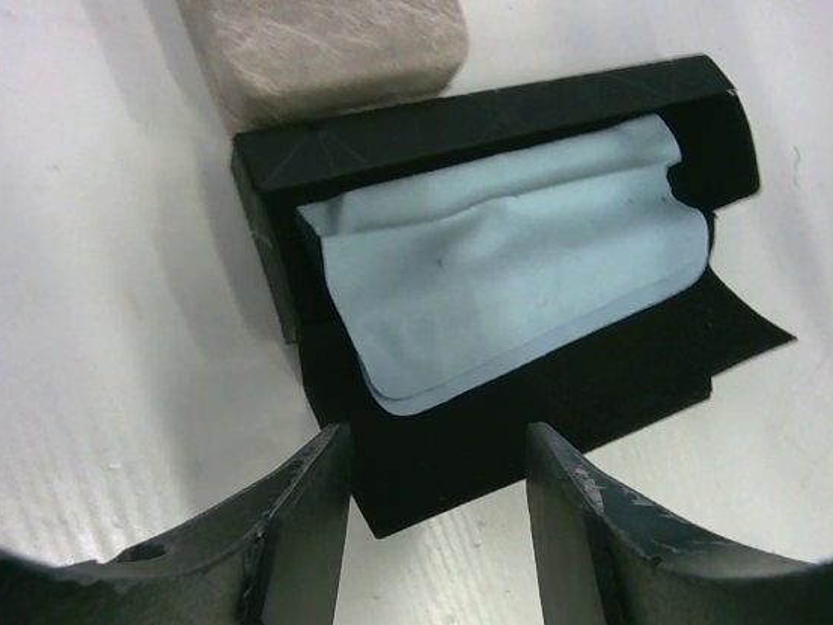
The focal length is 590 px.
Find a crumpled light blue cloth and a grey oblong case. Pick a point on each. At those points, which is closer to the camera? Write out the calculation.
Crumpled light blue cloth: at (497, 271), depth ≈ 17.8 cm
Grey oblong case: at (324, 45), depth ≈ 13.8 cm
Comparison: 13.8 < 17.8
Answer: grey oblong case
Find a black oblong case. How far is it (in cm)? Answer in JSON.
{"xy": [558, 384], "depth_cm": 18.7}
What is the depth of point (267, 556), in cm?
7.6
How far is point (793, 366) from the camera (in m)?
0.24
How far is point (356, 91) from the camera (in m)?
0.14
